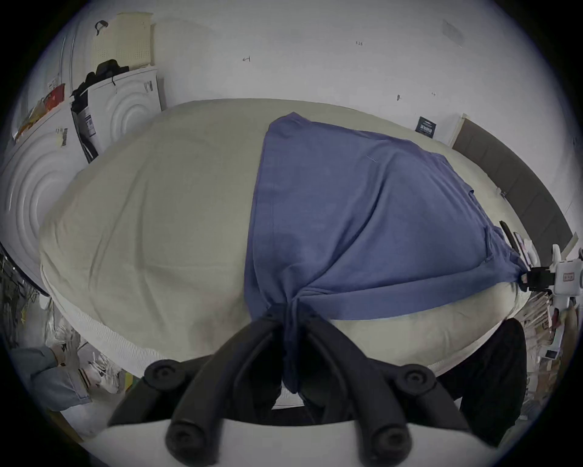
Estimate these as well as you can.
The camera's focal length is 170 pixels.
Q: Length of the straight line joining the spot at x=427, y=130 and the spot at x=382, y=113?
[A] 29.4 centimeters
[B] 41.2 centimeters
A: [B]
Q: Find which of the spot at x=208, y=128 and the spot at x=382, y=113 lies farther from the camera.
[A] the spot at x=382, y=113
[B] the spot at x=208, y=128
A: [A]
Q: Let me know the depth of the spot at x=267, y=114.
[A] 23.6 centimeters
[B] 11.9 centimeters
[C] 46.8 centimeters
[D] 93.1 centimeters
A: [C]
